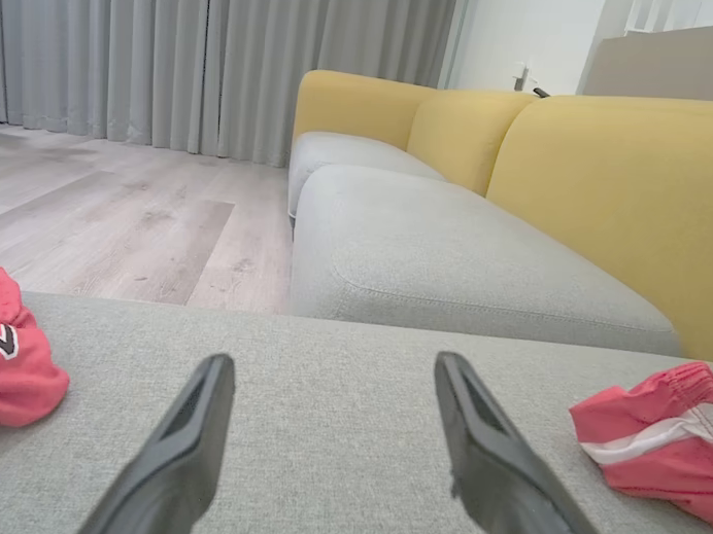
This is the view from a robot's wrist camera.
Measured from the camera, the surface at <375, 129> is 113.4 inches away.
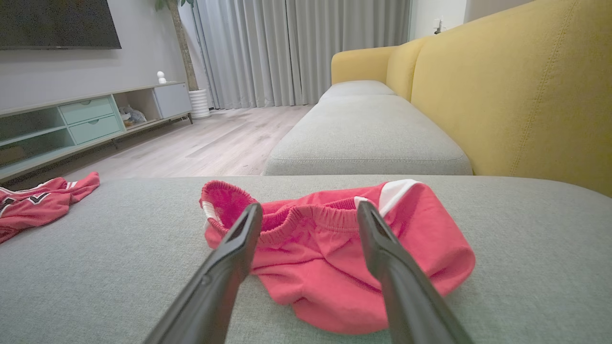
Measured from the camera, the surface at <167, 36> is 113.7 inches away.
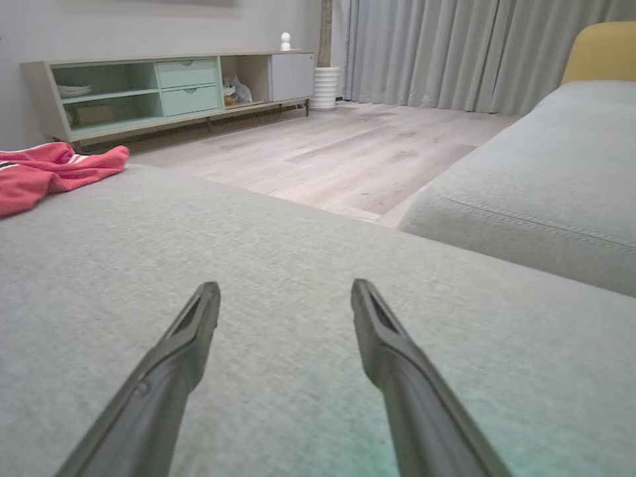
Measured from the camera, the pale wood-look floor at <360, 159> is 69.1 inches away.
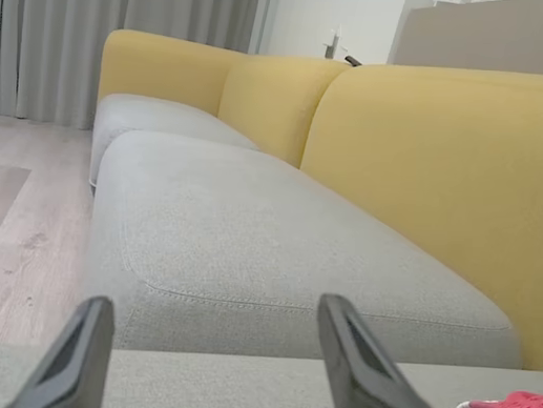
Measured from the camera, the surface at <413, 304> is 25.8 inches away.
